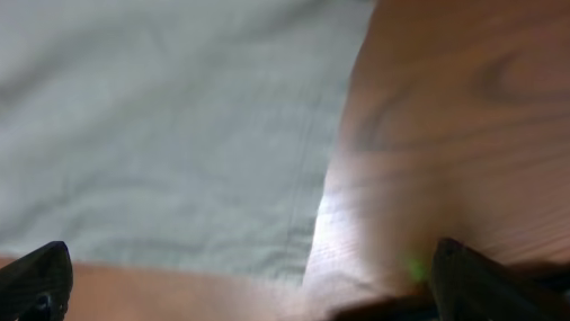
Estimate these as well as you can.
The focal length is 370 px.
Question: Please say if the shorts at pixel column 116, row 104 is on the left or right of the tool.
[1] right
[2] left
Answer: [2]

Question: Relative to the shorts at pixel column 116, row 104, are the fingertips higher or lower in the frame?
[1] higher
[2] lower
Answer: [2]

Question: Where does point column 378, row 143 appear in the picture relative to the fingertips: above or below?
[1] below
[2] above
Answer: [2]

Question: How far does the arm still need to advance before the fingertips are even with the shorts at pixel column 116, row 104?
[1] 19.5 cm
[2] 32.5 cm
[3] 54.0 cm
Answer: [1]

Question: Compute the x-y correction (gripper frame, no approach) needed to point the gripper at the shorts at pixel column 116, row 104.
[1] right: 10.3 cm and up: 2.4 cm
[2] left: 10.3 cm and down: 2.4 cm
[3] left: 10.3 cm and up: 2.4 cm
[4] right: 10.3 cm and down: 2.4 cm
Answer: [2]

